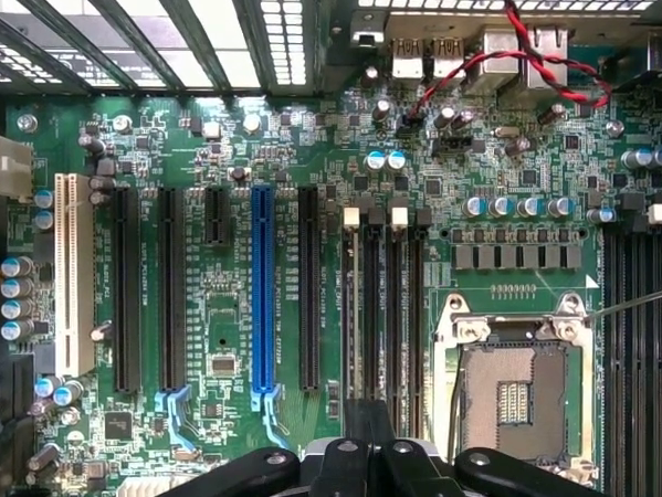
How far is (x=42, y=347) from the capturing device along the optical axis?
192 millimetres

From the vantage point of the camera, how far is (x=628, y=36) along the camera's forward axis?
7.20 inches

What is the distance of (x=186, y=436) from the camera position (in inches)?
7.77

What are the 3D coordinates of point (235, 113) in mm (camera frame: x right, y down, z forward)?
(-44, -62, 199)

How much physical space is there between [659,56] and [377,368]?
0.590 ft

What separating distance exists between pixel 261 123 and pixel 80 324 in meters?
0.118

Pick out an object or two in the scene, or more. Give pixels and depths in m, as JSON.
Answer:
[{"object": "socket", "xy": [516, 394], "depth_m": 0.203}]

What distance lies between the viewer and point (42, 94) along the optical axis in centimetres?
19.4

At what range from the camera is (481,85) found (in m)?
0.191

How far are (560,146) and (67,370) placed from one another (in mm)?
242

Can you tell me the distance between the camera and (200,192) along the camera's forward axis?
19.8cm

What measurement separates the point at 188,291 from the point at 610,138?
0.691 ft

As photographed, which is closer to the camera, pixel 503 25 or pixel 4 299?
pixel 503 25

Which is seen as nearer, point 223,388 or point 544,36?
point 544,36

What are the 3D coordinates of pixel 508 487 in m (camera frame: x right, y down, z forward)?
(0.036, 0.048, 0.086)

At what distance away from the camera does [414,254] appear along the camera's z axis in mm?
200

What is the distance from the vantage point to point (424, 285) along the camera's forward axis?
202 mm
